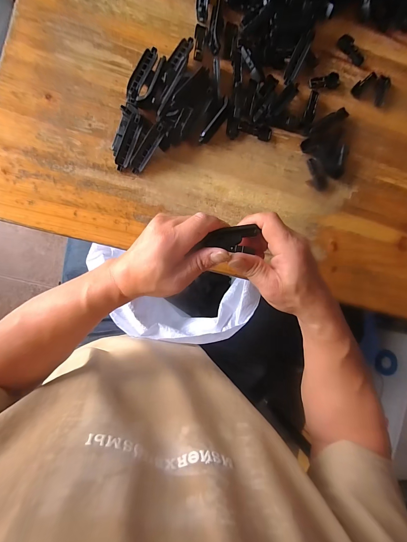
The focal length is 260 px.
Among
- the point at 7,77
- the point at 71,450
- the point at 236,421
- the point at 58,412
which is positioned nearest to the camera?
the point at 71,450

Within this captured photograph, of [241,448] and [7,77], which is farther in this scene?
[7,77]

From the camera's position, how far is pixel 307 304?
10.44 inches

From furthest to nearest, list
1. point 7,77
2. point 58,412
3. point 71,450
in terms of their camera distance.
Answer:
1. point 7,77
2. point 58,412
3. point 71,450

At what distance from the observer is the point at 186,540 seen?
0.542ft

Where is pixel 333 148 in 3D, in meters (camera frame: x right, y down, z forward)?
(0.203, -0.191, 0.410)

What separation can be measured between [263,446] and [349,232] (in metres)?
0.338

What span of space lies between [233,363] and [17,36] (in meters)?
0.595

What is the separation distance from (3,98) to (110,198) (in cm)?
18.1

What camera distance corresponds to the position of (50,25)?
354 millimetres

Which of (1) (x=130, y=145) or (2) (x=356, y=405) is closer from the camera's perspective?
(2) (x=356, y=405)

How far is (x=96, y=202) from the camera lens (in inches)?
14.09

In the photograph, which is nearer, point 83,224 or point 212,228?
point 212,228

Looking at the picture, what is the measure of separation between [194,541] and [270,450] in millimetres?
117

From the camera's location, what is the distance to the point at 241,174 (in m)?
0.393

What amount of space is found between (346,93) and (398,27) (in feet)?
0.526

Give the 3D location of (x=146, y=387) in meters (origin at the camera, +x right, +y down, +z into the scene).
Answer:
(-0.069, 0.141, 0.317)

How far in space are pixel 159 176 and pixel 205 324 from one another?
11.00 inches

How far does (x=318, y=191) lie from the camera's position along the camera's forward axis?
1.354 feet

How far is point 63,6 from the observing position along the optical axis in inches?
14.07

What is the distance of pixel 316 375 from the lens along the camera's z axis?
12.60 inches

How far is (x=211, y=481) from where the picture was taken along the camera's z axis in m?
0.207

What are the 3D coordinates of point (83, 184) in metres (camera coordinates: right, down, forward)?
(-0.162, -0.117, 0.356)
